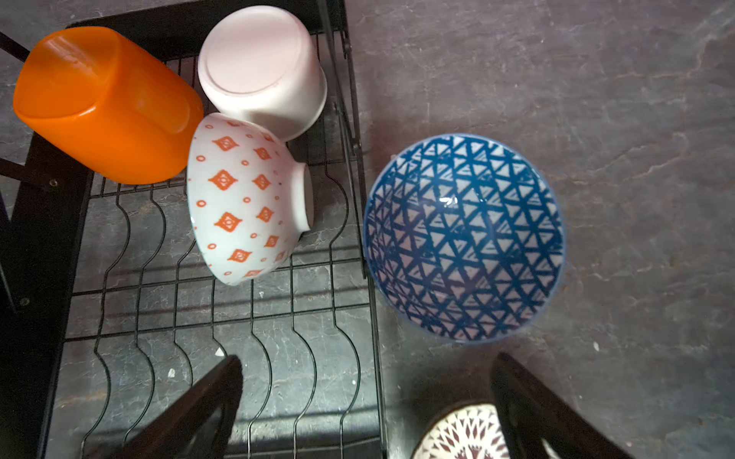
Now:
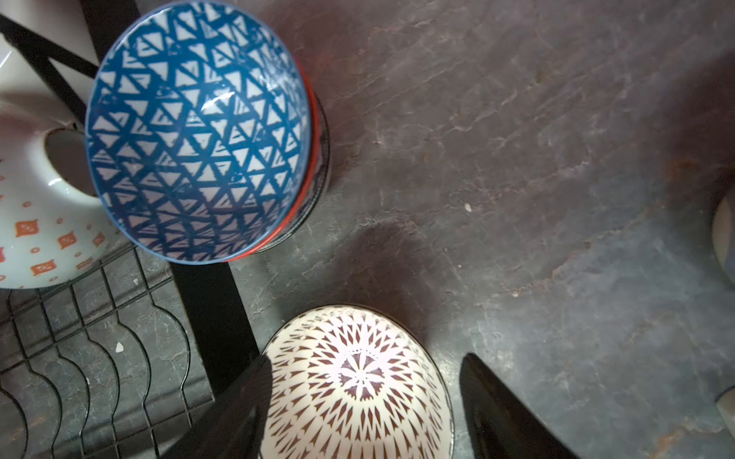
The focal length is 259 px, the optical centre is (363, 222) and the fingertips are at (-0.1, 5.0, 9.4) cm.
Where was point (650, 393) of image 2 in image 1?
out of view
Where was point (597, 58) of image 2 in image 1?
[720, 266]
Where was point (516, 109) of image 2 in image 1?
[649, 280]
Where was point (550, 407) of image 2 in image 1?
out of view
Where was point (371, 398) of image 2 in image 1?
out of view
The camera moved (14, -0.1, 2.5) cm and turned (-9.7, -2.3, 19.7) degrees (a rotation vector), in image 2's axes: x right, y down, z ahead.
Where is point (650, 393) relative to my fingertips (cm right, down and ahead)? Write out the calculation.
In image 1: out of view, so can't triangulate
Estimated depth ~ 16.5 cm
Right of the camera ~ 18.3 cm
Down from the camera ~ 10.2 cm
From the fingertips = (right, down, depth) - fingertips = (18.3, 10.2, 16.5) - (-0.1, 5.0, 9.4) = (18.4, 5.2, 7.1) cm
Between the fingers? no
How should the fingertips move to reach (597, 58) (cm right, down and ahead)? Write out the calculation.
In image 1: (720, 266)
Lens distortion: small
With the camera's turn undone = (720, 266) rotated by (9.7, 2.3, -19.7) degrees = (748, 89)
Disparity in x = 748 - 597 = 151 px
Pixels from centre = 748 - 363 = 385 px
Depth = (focal length * move right - pixels from centre * move ahead) / disparity = (259 * 14 - 385 * 2.5) / 151 = (3626 - 962.5) / 151 = 2663.5 / 151 = 17.6 cm
Right of the camera ~ 16.0 cm
Down from the camera ~ -10.5 cm
From the fingertips = (right, down, depth) - fingertips = (16.0, -10.5, 17.6) - (-0.1, 5.0, 9.4) = (16.1, -15.5, 8.2) cm
Between the fingers? no
